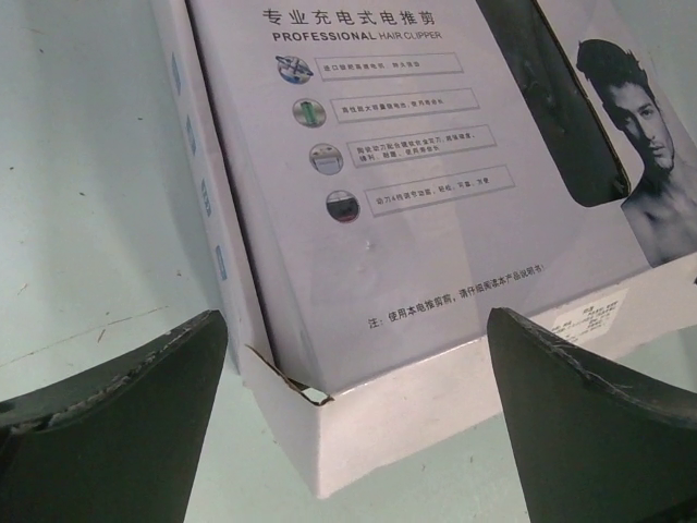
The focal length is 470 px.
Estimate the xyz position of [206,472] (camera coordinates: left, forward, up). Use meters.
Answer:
(0.069, 0.228, -0.102)

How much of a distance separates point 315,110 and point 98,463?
136mm

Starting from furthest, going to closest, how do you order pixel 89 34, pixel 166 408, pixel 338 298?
pixel 89 34, pixel 338 298, pixel 166 408

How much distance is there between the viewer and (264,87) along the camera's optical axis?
17.3 cm

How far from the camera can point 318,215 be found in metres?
0.161

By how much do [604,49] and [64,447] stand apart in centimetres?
30.7

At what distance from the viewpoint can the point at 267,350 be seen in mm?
172

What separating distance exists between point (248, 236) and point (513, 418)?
0.107 m

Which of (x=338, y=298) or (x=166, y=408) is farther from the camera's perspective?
(x=338, y=298)

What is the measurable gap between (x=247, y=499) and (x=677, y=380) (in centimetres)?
36.1

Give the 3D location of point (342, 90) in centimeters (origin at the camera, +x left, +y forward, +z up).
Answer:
(0.2, 18.4, 6.7)

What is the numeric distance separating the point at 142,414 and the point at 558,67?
0.247 meters

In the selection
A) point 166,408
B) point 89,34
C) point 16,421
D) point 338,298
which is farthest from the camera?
point 89,34

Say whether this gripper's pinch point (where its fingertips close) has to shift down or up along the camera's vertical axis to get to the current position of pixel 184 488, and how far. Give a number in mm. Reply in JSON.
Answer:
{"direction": "down", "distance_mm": 37}

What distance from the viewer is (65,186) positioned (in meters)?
0.218

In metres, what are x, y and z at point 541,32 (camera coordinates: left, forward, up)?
(-0.104, 0.247, 0.123)

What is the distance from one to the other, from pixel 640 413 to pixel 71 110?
0.251 meters

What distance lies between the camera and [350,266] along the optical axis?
0.523 feet

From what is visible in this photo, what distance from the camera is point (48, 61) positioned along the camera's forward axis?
0.221m

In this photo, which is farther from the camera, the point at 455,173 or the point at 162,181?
the point at 162,181

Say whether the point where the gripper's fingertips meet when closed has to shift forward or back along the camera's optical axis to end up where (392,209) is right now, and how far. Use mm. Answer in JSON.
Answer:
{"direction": "forward", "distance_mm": 23}

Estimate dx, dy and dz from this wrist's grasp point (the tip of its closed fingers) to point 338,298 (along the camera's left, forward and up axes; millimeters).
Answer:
(6, 5, 7)

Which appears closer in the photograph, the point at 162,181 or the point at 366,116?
the point at 366,116

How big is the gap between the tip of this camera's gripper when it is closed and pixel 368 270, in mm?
20

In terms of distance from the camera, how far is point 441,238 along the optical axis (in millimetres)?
175

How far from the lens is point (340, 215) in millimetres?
164

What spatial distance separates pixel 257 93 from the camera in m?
0.171
